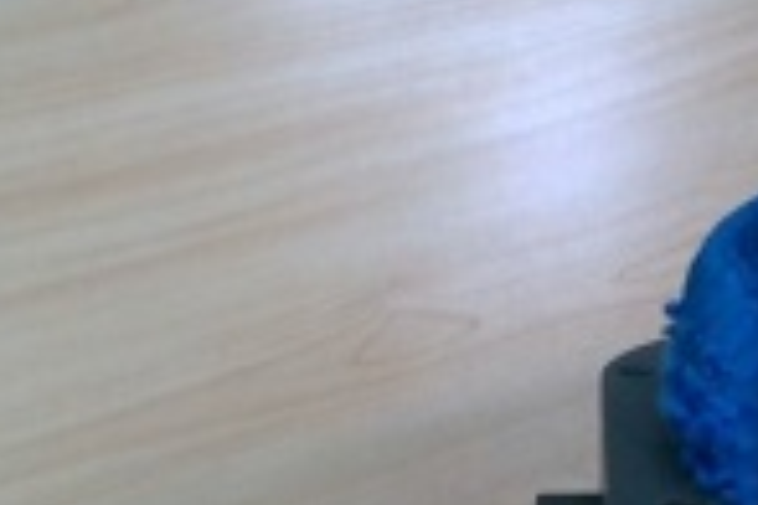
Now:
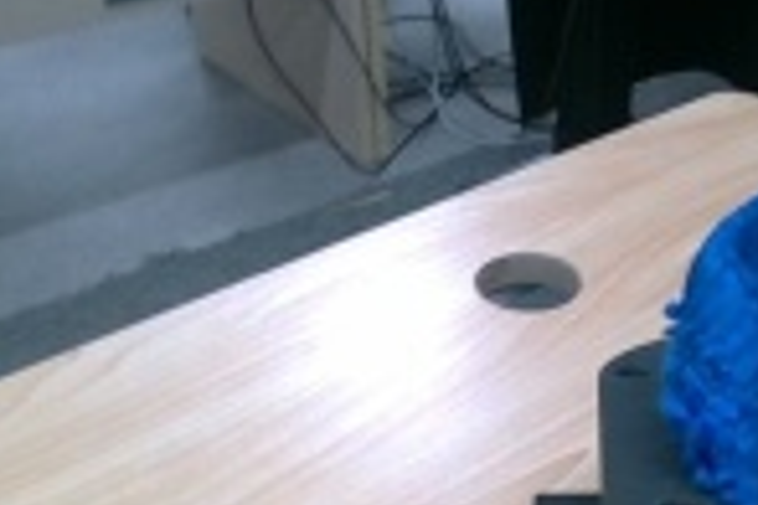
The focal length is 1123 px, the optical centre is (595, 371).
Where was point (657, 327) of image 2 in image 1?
out of view
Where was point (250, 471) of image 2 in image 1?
[563, 95]
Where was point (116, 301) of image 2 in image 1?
hidden
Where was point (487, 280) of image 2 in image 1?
out of view
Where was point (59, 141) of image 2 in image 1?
out of view
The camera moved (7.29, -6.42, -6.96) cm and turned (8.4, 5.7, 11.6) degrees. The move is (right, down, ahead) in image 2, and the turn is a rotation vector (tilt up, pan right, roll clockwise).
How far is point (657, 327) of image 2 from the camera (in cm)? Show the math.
Same point in image 1: out of view, so can't triangulate
Estimated depth ≈ 50.1 cm
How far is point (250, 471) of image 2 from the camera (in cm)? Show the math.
Same point in image 1: (563, 95)
Lens distortion: small
Corrected for the turn = (563, 95) rotated by (-8.4, -5.7, -11.6) degrees = (415, 285)
Shift in y = 285 - 471 = -186 px
Pixels from centre = 285 - 371 = -86 px
Depth = (focal length × move down - pixels from centre × move ahead) / shift = (1123 × (-6.42) - (-86) × (-6.96)) / (-186) = (-7209.66 - 598.56) / (-186) = -7808.22 / (-186) = 42.0 cm
